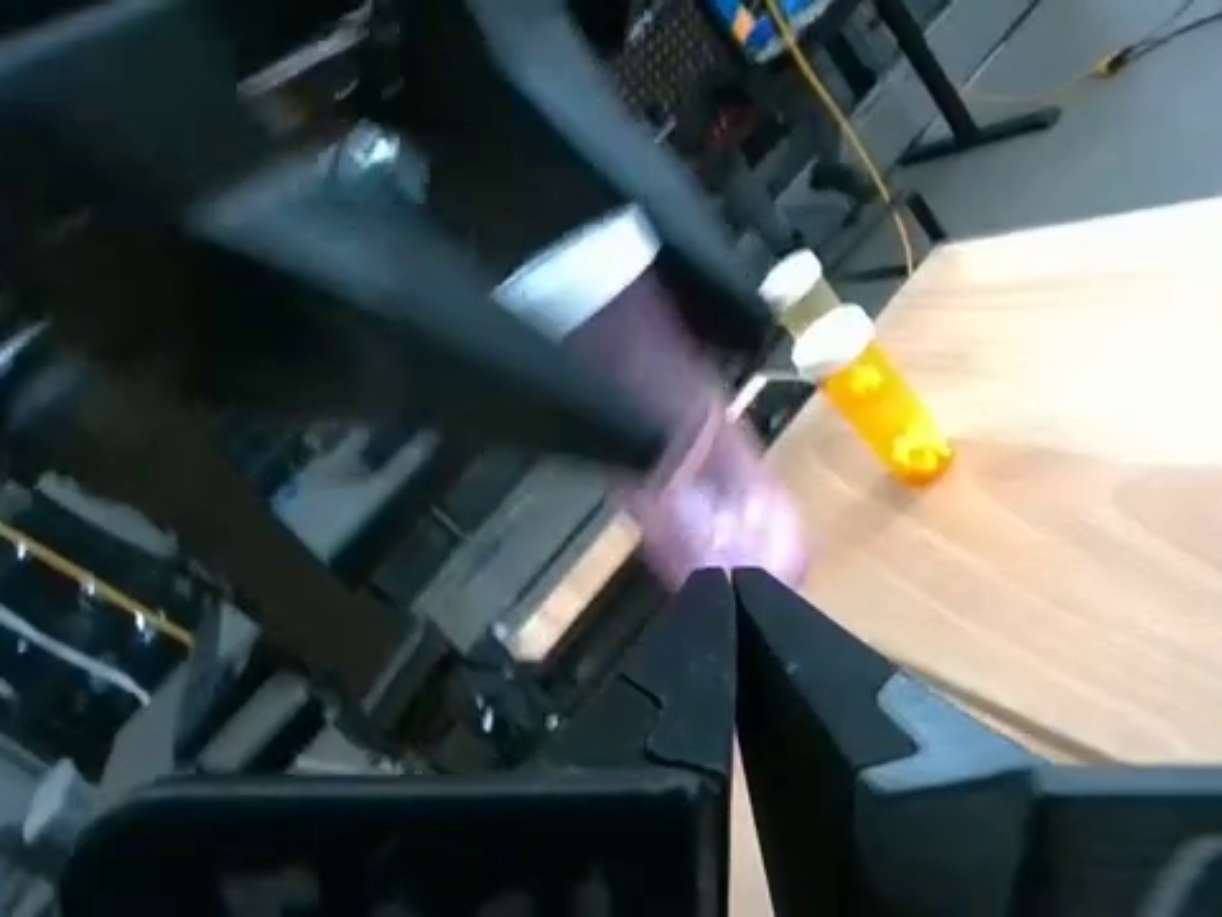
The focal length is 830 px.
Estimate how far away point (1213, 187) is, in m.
1.943
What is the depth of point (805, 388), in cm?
67.1
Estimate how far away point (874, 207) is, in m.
3.252
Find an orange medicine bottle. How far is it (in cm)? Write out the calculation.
Location: (838, 357)
Edges: (814, 322), (945, 464)
Apparent span = √((945 − 814)² + (464 − 322)²) = 193 px
Real span ≈ 6.5 cm
Depth = focal length × real span / apparent span = 830 × 6.5 / 193 = 28.0 cm
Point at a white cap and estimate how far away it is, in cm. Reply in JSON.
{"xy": [584, 268], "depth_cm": 12.7}
